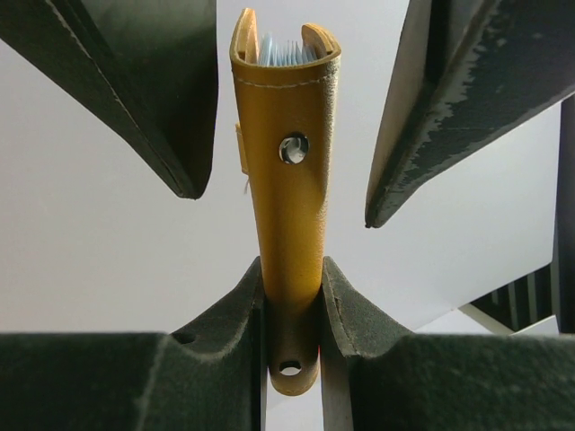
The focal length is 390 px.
**Could you estimate how far the spot at 459,154 is from the camera, in millimeters? A rough figure will do.**
69 mm

**what is distance of the spot at 365,111 to the camera
In millimeters, please. A rough figure will do.**
656 mm

**closer one? the spot at 393,45 / the spot at 156,122**
the spot at 156,122

**Which is the far one, the spot at 409,291 or the spot at 180,126?**
the spot at 409,291

**How far does the spot at 529,232 lie from the point of view of this shot, in millimeters? A rough figure will do.**
862 mm

**Estimate how far the spot at 156,122 lies from the spot at 393,45 in the physical scene. In millimeters, please. A rough figure will do.**
651 mm

